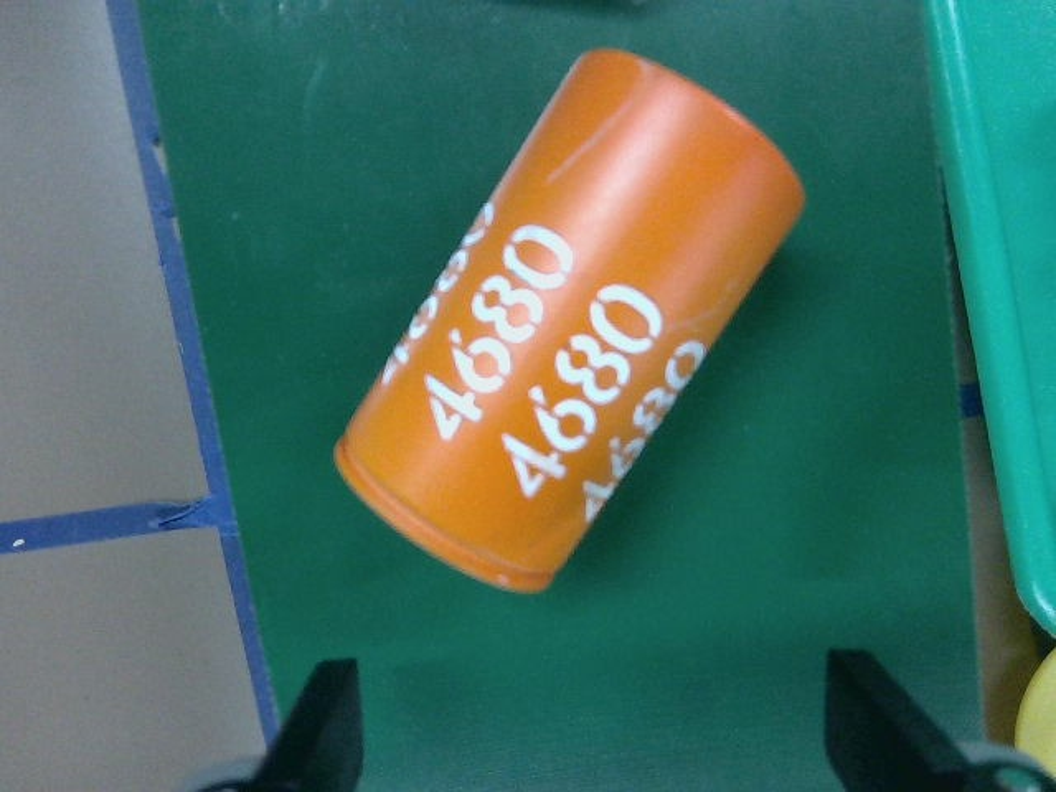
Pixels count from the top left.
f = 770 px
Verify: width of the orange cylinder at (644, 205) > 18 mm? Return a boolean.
true
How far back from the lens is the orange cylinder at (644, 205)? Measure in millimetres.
112
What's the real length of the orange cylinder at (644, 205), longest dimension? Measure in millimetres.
80
